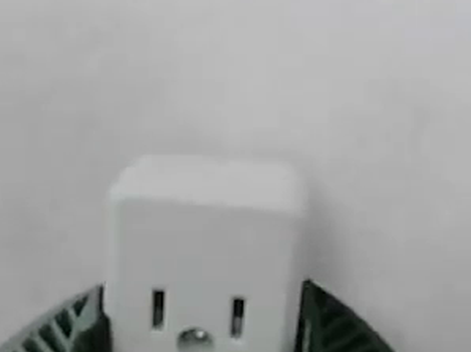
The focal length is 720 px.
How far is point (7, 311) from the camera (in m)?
0.133
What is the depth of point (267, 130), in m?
0.118
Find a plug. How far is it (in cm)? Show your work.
Location: (206, 231)
Edges: (111, 322), (293, 331)
Apparent span = √((293 - 111)² + (331 - 322)²) = 182 px
Physical span ≈ 2.9 cm
Depth = focal length × physical span / apparent span = 720 × 2.9 / 182 = 11.5 cm
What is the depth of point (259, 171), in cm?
11.7
